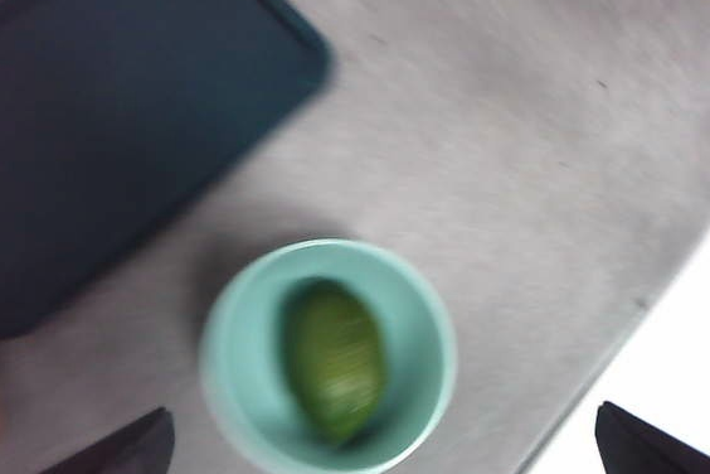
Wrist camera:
To be in line with the pale teal bowl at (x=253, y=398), the fingertips should slide seven centimetres to the left.
The pale teal bowl lies ahead of the gripper tips, along the gripper axis, by sixteen centimetres.
